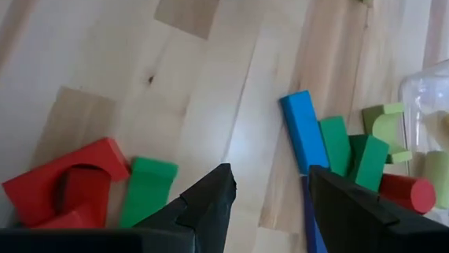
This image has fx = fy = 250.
A point one quarter of the way from the red arch at x=36, y=190 toward the blue bar at x=304, y=134 lies on which side of the red arch at x=36, y=190, right or left?
right
If you stood in front of the camera, facing it, which way, right or left, would you turn your head to look straight at the blue bar at x=304, y=134?
left
Measuring horizontal pixel position from the image's left edge, is the red cylinder at x=405, y=191 farther from that edge than the red arch at x=36, y=190?
yes
Adding atmospheric haze in post, where far objects fade toward gray, which of the red cylinder at x=405, y=191 or the red arch at x=36, y=190 would fade more toward gray?
the red cylinder
If the blue bar at x=304, y=134 and the red arch at x=36, y=190 were towed in a line straight toward the camera, would the red arch at x=36, y=190 be in front?
yes
